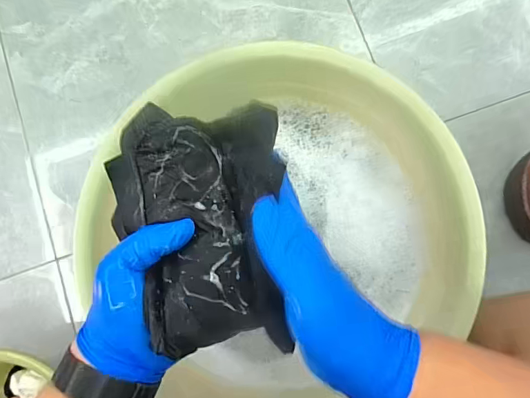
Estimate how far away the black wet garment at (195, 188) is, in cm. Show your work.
Edges: (179, 116), (179, 359)
Real size ≈ 17.2 cm
Size in the image = 359 − 116 = 243 px
Focal length ≈ 390 px
Distance from the camera = focal length × real size ÷ size in the image = 390 × 17.2 ÷ 243 = 27.6 cm
